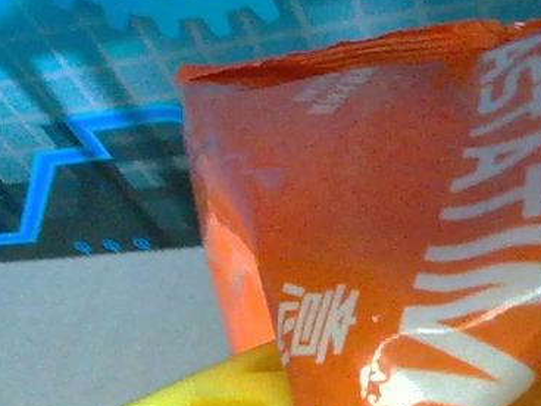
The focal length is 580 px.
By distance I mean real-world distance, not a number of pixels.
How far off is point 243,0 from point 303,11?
38 mm

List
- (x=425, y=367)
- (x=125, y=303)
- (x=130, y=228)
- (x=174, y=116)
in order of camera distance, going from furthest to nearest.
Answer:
(x=130, y=228) > (x=174, y=116) > (x=125, y=303) > (x=425, y=367)

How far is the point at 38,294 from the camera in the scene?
0.28m

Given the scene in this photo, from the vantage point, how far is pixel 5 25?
41.9 centimetres

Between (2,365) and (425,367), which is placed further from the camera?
(2,365)

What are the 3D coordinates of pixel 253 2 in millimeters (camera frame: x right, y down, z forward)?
(-11, -126, 356)

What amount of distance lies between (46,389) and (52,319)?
3.2 centimetres

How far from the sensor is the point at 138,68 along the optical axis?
1.386 feet

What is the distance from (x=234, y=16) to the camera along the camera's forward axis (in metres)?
0.37

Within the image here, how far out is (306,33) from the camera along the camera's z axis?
365 mm

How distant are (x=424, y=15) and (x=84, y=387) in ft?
0.87

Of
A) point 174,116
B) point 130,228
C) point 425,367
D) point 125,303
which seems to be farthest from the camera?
point 130,228

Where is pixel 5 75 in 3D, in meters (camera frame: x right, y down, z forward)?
(-0.200, -0.098, 0.459)

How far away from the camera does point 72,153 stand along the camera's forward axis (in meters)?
0.52

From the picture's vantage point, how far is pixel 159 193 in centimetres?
53.8

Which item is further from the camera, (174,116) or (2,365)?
(174,116)

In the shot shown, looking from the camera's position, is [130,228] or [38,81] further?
[130,228]

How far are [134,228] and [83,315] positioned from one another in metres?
0.33

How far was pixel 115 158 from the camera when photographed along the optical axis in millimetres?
511

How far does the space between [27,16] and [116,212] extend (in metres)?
0.22

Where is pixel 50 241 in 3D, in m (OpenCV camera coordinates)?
(-0.228, 0.039, 0.647)

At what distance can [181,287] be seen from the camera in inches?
9.95

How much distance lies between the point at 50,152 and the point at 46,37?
13.1 cm
